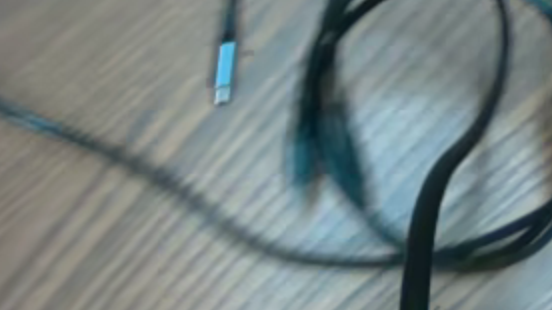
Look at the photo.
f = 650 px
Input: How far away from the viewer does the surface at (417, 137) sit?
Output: Roughly 11.6 inches.
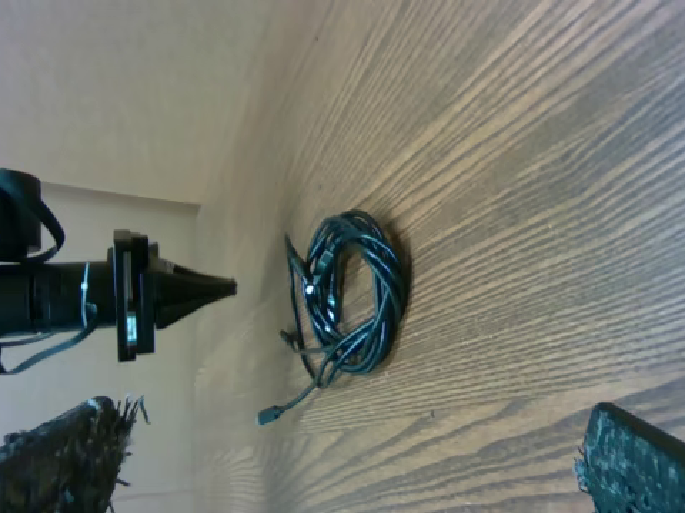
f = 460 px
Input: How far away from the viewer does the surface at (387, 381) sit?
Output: Roughly 11.8 inches.
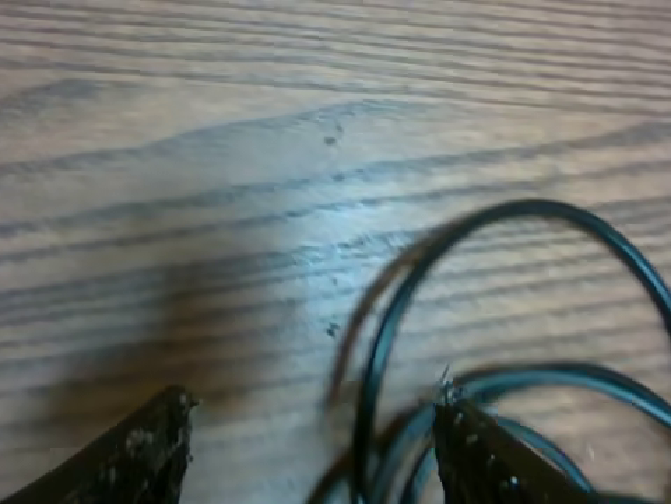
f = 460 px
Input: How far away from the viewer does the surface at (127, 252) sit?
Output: Roughly 4.7 inches.
